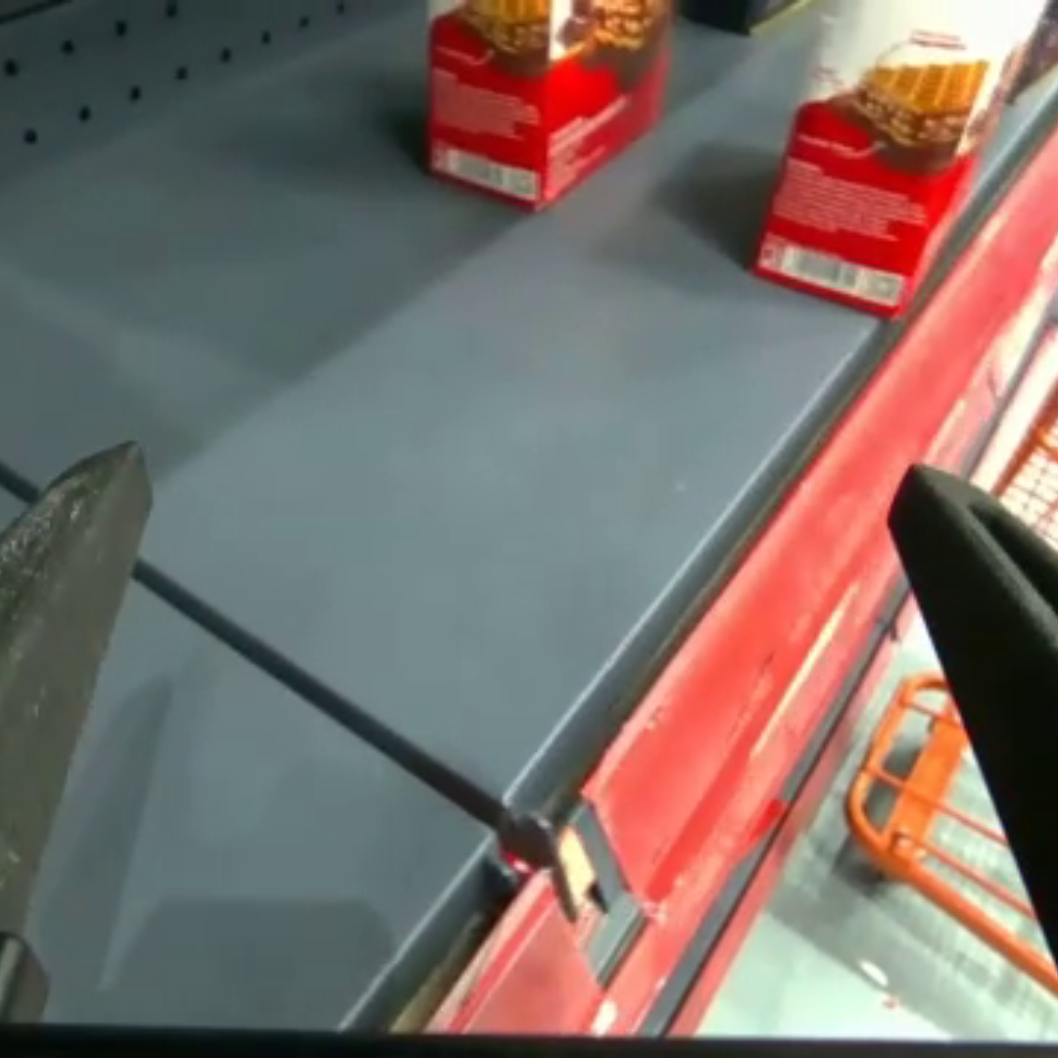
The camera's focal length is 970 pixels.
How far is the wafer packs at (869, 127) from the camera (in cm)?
27.1
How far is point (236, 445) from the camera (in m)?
0.24
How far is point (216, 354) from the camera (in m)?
0.26
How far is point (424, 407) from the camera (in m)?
0.25
